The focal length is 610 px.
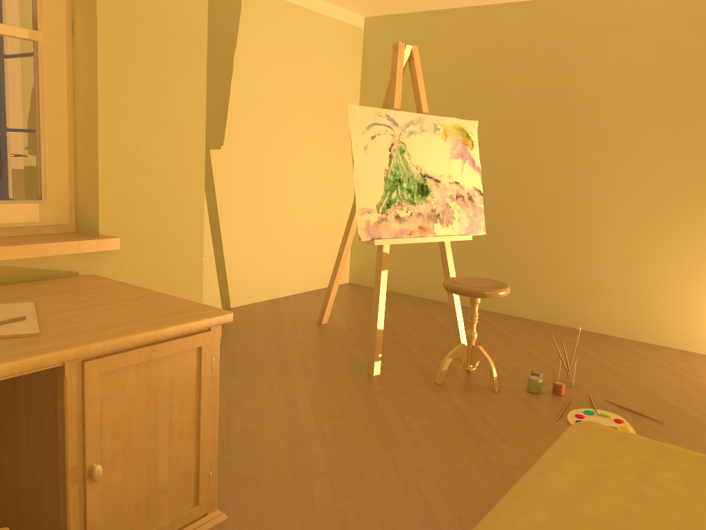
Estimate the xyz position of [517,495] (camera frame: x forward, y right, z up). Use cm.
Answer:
(140, 38, -52)

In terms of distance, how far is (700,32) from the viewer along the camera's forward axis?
13.0 feet

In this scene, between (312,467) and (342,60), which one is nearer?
(312,467)

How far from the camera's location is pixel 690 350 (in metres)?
4.18

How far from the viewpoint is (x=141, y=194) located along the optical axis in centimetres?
221

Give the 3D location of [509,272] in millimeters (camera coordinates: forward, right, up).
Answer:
(4877, 1251, -63)

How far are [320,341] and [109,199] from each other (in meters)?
2.03

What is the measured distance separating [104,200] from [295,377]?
1512 mm

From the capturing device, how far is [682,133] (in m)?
4.07

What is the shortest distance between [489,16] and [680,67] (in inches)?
57.5

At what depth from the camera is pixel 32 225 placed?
6.66 feet

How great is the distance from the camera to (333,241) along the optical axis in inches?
218

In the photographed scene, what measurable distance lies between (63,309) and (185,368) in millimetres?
356

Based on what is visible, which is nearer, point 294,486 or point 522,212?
point 294,486

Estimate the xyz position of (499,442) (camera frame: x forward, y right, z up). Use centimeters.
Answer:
(261, 63, -76)

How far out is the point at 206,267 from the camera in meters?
4.35

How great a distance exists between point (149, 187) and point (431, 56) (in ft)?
11.4

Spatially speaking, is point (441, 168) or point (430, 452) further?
point (441, 168)

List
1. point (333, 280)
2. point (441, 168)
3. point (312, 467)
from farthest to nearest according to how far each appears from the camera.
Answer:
point (333, 280), point (441, 168), point (312, 467)

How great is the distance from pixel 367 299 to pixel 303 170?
47.2 inches

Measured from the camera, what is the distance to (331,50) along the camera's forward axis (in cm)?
512

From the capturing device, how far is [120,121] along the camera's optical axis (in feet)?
6.88

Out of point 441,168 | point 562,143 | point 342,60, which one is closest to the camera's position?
point 441,168
